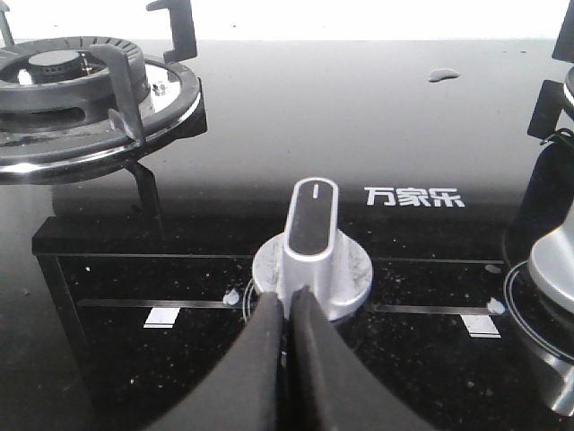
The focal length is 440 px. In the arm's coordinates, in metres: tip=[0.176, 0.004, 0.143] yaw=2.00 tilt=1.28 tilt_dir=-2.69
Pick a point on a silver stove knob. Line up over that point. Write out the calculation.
Silver stove knob: at (312, 257)
Spot straight below the gripper: (288, 391)
Error right in the image ≈ 0.008 m
Error up in the image ≈ 0.016 m
Image right, in the arm's axes = (cos(yaw), sin(yaw)) = (cos(2.00), sin(2.00)) = (-0.416, 0.909)
Image up, in the arm's axes = (-sin(yaw), cos(yaw)) = (-0.909, -0.416)
Move = error right * image right + error up * image up = 0.008 * (-0.416, 0.909) + 0.016 * (-0.909, -0.416) = (-0.018, 0.001) m
New position = tip + move = (0.176, 0.004) + (-0.018, 0.001) = (0.158, 0.005) m
Length of the move = sqrt((-0.018)^2 + 0.001^2) = 0.018 m
Lined up to begin with (within 0.02 m)? 0.018 < 0.02, so yes
